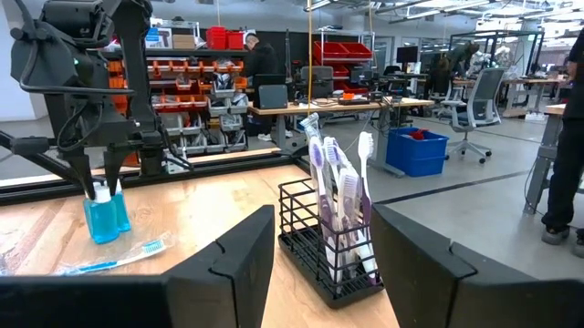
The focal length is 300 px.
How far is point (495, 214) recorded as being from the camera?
217.3 cm

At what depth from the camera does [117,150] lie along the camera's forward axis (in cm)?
44.3

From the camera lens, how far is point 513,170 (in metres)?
3.051

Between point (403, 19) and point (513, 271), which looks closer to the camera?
point (513, 271)

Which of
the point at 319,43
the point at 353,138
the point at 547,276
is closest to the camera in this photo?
the point at 547,276

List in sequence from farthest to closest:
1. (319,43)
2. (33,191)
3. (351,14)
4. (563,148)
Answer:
(351,14)
(319,43)
(563,148)
(33,191)

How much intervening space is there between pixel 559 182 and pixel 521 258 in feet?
1.681

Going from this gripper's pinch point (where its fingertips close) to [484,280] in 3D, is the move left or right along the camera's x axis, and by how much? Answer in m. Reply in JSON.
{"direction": "right", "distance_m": 0.026}

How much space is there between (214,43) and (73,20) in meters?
1.952

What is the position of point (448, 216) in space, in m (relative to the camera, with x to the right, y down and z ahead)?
(1.145, 0.375, 2.165)

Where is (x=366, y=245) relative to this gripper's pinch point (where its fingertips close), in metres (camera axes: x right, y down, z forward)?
(0.071, 0.071, 0.220)

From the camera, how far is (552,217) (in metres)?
1.800

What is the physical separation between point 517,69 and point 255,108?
520.1cm

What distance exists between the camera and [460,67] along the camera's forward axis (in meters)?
4.723

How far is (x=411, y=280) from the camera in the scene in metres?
0.075

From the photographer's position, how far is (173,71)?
2.096m

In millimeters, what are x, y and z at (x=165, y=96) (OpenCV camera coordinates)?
(-937, -511, 2150)

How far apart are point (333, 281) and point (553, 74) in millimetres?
6636

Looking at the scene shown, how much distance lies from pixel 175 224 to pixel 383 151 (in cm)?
283.2

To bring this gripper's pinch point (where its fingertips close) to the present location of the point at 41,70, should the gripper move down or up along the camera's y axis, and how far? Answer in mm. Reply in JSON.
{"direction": "up", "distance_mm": 127}

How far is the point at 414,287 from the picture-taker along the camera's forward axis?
2.92 inches

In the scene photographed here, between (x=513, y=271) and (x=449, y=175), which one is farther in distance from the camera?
(x=449, y=175)

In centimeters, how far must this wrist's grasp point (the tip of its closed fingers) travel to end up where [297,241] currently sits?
34.6

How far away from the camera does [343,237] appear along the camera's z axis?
0.307 metres

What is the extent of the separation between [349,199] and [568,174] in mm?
2096

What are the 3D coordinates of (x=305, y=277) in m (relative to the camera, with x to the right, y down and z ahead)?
(0.015, 0.145, 0.381)
